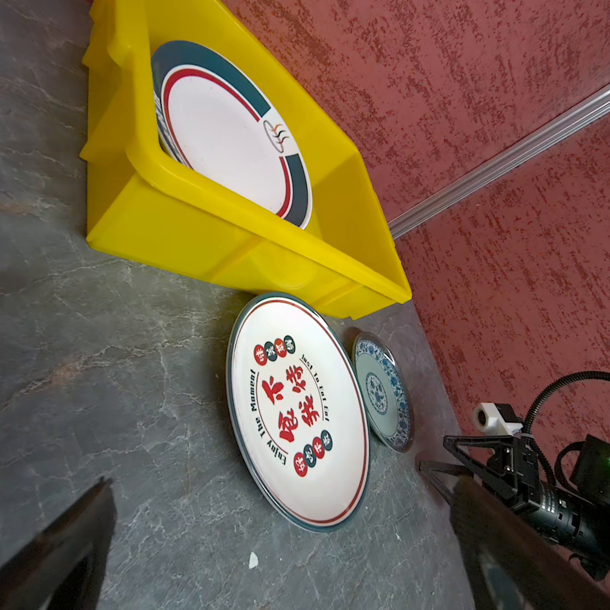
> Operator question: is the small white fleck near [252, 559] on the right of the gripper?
no
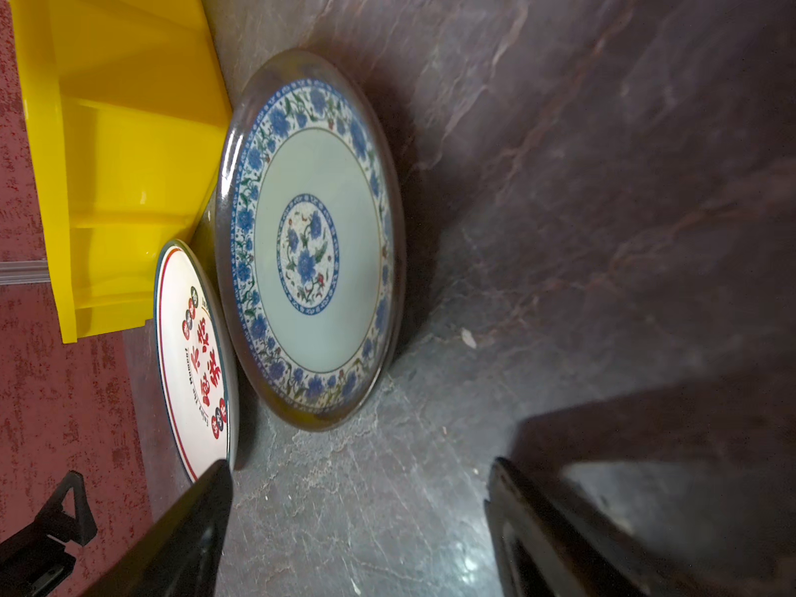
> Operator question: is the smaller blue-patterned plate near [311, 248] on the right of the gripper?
no
